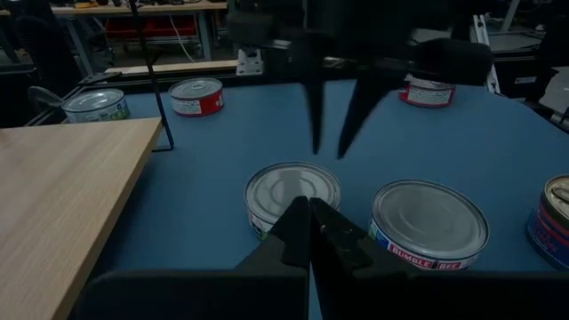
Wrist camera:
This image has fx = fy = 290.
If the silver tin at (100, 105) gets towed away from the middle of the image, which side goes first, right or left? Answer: left
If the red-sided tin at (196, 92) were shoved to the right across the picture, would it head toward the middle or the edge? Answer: the middle
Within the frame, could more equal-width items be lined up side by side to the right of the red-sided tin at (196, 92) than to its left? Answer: yes
